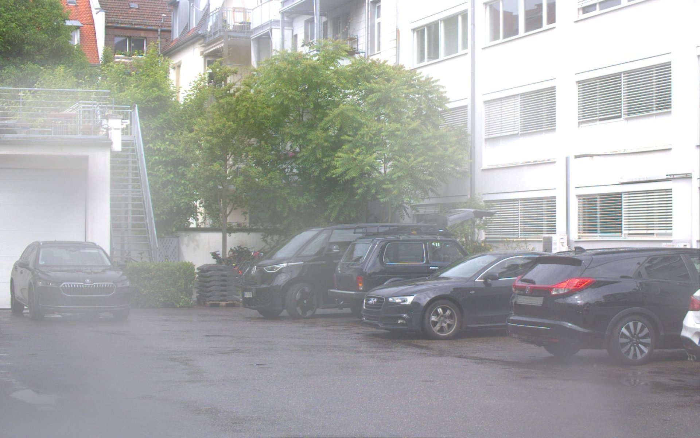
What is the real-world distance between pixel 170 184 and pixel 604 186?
1447 centimetres

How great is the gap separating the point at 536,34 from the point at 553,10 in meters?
1.12

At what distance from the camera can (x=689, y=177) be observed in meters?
29.9

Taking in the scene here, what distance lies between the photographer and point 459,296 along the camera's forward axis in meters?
19.6

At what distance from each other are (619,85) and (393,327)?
17.2 m

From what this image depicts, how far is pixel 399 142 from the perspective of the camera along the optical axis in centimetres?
3672

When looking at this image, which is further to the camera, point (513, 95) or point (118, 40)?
point (118, 40)

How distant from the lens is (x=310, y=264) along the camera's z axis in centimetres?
2493

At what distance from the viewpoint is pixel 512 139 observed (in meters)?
38.1

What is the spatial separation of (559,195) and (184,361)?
21.5 metres

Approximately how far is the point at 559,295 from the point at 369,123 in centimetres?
2201

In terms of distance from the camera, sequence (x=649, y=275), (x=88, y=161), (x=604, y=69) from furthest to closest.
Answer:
(x=604, y=69) > (x=88, y=161) > (x=649, y=275)

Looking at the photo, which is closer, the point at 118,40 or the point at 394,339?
the point at 394,339

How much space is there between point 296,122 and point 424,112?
3.98 meters

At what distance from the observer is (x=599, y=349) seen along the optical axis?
15.2 metres

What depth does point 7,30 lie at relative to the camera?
58.4 meters

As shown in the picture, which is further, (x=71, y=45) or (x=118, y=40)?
(x=118, y=40)

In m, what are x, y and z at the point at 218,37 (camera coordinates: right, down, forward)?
(-6.17, -8.38, 59.68)

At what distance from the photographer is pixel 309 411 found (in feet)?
37.3

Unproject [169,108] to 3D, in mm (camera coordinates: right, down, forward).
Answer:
(-5941, -3522, 41740)

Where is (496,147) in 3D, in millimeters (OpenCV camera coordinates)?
(4633, -2078, 38932)

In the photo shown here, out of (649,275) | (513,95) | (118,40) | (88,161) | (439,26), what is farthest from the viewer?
(118,40)

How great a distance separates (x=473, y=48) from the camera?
1605 inches
